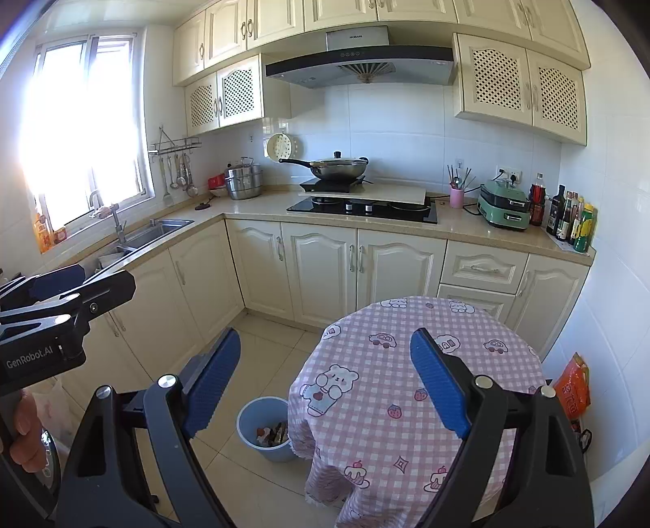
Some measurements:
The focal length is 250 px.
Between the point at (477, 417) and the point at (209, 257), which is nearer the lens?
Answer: the point at (477, 417)
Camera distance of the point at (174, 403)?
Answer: 0.07 meters
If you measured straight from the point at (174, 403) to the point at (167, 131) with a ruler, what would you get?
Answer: 1.97 meters
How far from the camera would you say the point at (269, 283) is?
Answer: 1.51 meters
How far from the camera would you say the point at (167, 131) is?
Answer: 1.36 meters
